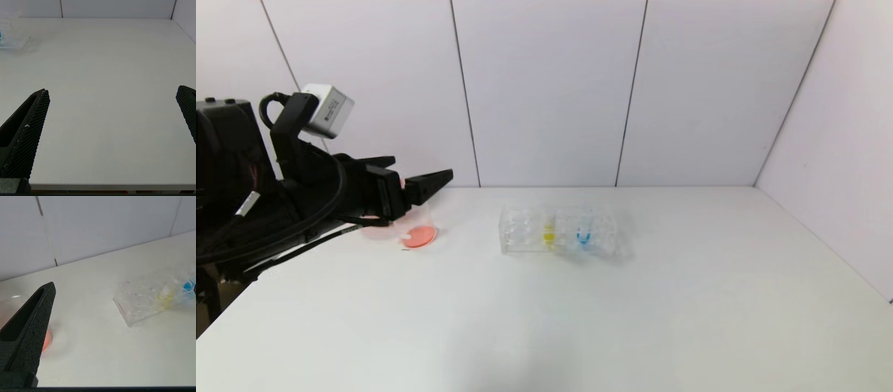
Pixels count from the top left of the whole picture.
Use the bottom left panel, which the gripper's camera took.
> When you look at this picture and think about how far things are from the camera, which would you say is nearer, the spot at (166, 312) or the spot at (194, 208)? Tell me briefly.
That would be the spot at (166, 312).
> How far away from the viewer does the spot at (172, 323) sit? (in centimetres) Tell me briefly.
Approximately 39.4 centimeters.
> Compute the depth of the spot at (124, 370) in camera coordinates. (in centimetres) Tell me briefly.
Around 33.8 centimeters.
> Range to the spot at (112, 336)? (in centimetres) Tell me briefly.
Depth: 38.5 centimeters.
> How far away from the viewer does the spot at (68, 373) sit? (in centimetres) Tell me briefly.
Close to 34.2 centimeters.
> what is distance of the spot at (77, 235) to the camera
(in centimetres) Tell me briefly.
Approximately 48.1 centimeters.
